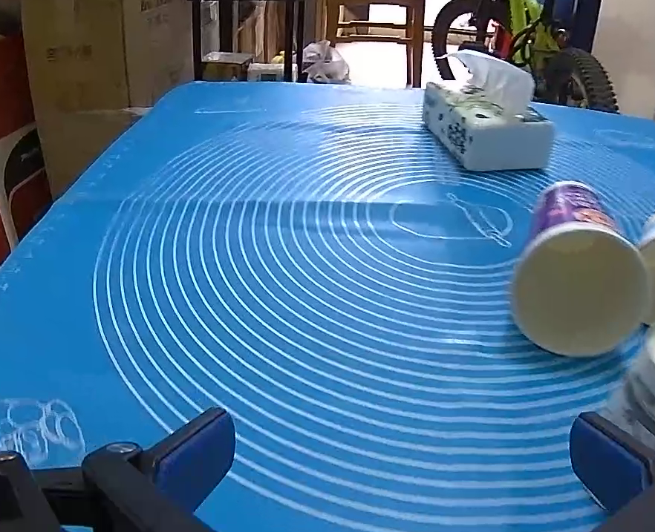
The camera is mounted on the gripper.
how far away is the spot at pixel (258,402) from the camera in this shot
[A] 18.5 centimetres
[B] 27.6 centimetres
B
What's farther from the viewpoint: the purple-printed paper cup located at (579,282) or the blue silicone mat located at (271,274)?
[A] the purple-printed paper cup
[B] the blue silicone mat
B
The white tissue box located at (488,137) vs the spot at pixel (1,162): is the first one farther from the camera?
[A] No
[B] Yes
A
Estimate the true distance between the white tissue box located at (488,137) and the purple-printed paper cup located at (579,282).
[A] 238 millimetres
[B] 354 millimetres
A
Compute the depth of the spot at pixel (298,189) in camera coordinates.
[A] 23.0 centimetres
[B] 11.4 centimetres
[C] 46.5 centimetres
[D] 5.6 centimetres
C
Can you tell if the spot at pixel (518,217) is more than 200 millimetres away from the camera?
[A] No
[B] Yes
B
